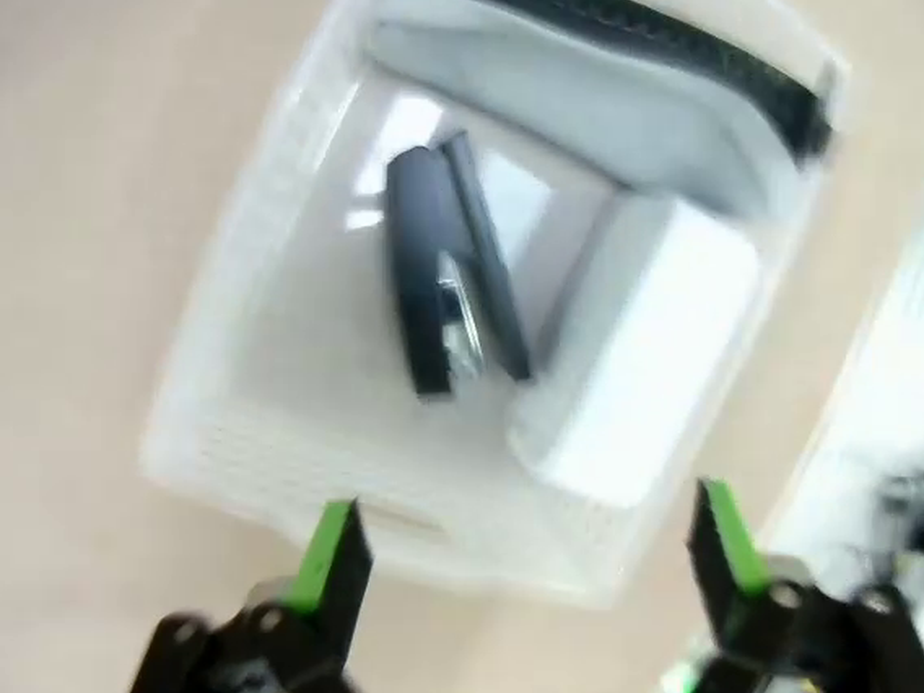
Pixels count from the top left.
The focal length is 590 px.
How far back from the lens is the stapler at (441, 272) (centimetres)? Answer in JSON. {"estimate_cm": 25.0}
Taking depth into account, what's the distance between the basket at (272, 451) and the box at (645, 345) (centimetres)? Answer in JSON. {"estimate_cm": 17.0}
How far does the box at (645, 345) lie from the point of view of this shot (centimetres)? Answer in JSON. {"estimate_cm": 23.0}
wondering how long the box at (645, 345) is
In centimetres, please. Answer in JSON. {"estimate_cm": 12.9}
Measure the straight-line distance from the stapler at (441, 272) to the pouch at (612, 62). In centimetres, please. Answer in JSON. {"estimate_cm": 11.2}
